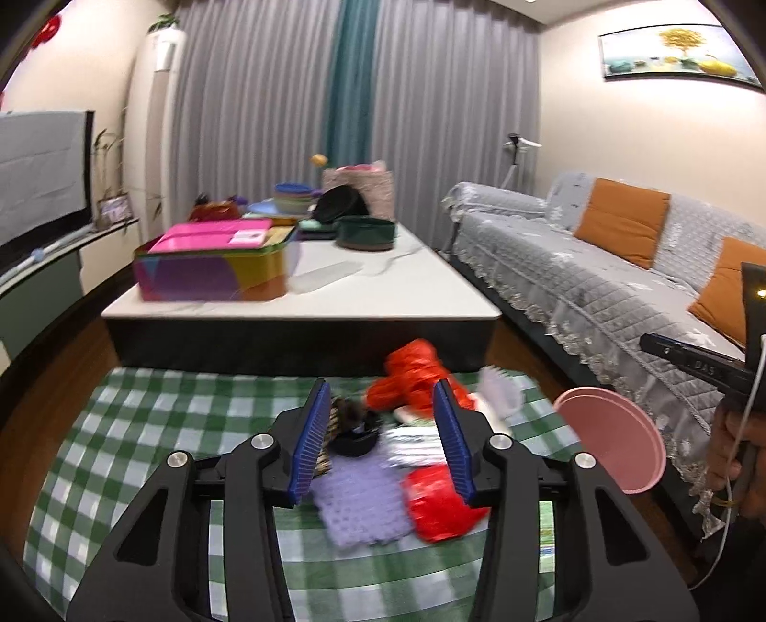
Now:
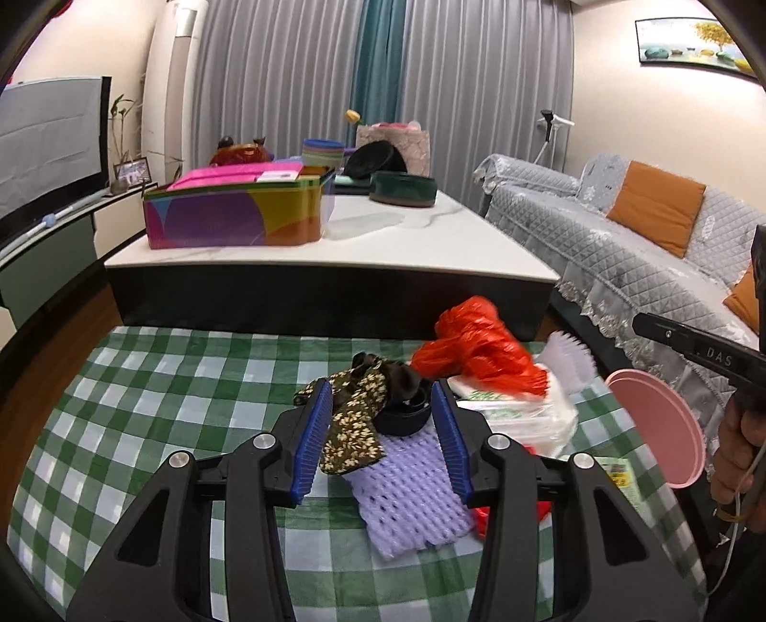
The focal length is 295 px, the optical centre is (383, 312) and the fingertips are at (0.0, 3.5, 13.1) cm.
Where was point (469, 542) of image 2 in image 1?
[412, 540]
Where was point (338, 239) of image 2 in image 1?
[301, 293]
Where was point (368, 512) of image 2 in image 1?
[326, 515]
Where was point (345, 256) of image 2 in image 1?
[307, 309]
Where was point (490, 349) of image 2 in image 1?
[426, 385]
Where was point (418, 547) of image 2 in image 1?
[367, 542]
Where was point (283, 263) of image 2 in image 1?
[255, 319]
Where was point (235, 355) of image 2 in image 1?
[220, 393]
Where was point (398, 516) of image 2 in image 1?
[350, 518]
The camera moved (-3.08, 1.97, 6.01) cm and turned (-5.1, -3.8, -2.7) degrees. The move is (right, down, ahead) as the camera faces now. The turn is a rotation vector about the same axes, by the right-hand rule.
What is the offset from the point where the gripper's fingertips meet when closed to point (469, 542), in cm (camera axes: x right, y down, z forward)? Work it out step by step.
Same point in image 1: (412, 540)
Lens distortion: too large to triangulate
Estimated depth ≈ 15.5 cm
Right of the camera ≈ 6.1 cm
Down from the camera ≈ 16.3 cm
From the fingertips = (right, down, depth) − fingertips = (6.1, 16.3, 15.5) − (0.0, 3.5, 13.1) = (6.1, 12.8, 2.4) cm
If I closed now, would that point be between the fingertips? no
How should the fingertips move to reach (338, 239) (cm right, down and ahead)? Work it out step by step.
Same point in image 1: (301, 293)
Lens distortion: small
With the camera's turn undone = (301, 293) rotated by (5.1, 3.8, 2.7) degrees = (323, 264)
Parallax in y = 264 − 239 = 25 px
Pixels from centre = 264 − 312 = -48 px
Depth = (focal length × move down − pixels from centre × move ahead) ÷ parallax = (295 × 1.97 − (-48) × 6.01) ÷ 25 = (581.15 − (-288.48)) ÷ 25 = 869.63 ÷ 25 = 34.8 cm
Right of the camera ≈ -5.5 cm
Down from the camera ≈ -8.8 cm
From the fingertips = (right, down, depth) − fingertips = (-5.5, -8.8, 34.8) − (0.0, 3.5, 13.1) = (-5.5, -12.3, 21.7) cm
If I closed now, would that point be between the fingertips? no
